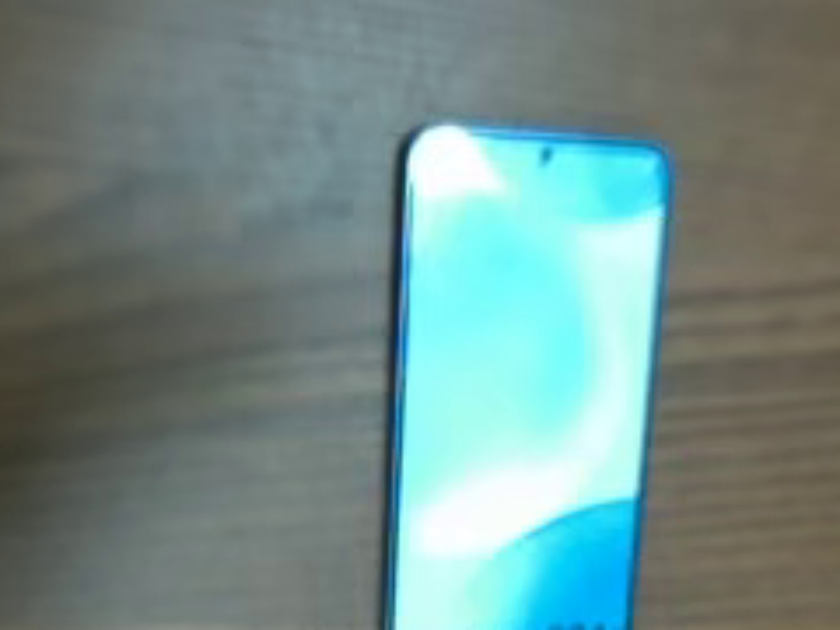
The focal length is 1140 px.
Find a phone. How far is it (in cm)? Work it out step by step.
Pixel: (530, 260)
Edges: (392, 407), (647, 419)
Span in pixels = √((647 - 392)² + (419 - 407)²) = 255 px
Real span ≈ 7.4 cm
Depth = focal length · real span / span in pixels = 1140 · 7.4 / 255 = 33.1 cm
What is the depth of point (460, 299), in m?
0.30
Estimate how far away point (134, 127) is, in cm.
27.6
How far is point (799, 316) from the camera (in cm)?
34.4
